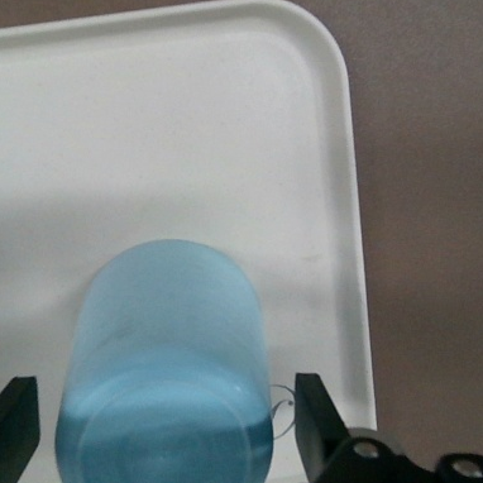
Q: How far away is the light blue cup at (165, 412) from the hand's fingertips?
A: 4.9 centimetres
